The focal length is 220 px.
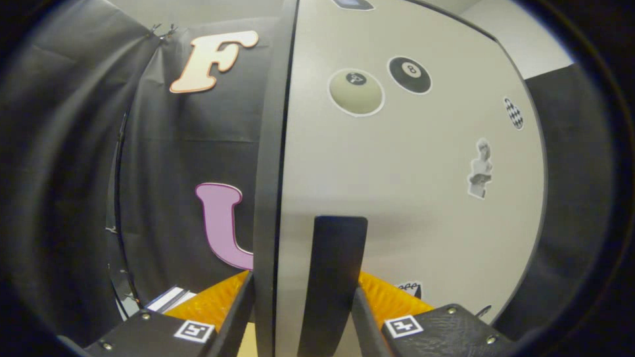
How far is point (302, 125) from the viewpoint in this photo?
0.157 meters

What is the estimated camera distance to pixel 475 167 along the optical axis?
0.550 feet

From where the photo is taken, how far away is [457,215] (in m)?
0.166

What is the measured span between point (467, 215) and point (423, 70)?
168mm

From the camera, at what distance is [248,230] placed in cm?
58.2

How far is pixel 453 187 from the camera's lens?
16.6cm

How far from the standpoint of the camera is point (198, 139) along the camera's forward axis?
22.92 inches

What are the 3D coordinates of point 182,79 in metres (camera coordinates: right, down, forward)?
(-0.467, -0.413, 0.578)

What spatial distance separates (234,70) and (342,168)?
65.9 centimetres

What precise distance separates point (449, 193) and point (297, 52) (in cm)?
19.5

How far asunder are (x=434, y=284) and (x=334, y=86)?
0.225 meters

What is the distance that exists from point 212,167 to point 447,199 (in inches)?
23.57

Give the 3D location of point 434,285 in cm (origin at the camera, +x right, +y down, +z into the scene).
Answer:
(11.7, 11.6, 16.2)

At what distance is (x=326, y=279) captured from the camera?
12.7 centimetres

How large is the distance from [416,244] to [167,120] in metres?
0.771

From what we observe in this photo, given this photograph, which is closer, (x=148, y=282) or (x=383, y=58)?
(x=383, y=58)

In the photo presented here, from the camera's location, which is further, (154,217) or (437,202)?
(154,217)

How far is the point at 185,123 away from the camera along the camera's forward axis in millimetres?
580

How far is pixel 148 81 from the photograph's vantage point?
1.845 ft

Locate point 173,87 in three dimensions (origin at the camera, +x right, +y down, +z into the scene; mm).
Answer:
(-498, -382, 576)

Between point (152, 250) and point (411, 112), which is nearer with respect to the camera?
point (411, 112)
